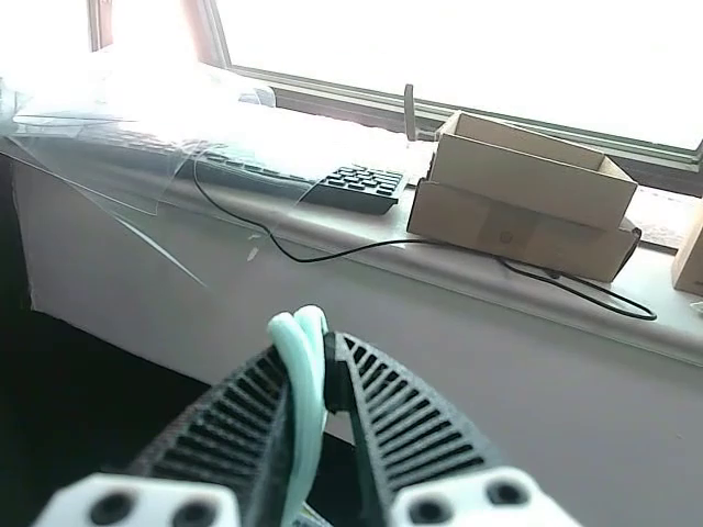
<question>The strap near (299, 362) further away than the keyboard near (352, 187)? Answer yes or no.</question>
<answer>no</answer>
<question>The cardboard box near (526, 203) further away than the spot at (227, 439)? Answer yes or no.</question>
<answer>yes</answer>
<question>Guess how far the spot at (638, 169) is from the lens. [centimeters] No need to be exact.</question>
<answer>82 centimeters</answer>
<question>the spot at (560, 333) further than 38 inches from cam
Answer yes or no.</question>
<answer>no</answer>
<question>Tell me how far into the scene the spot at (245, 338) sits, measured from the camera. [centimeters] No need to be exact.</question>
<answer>58 centimeters</answer>
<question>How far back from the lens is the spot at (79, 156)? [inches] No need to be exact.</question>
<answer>21 inches</answer>
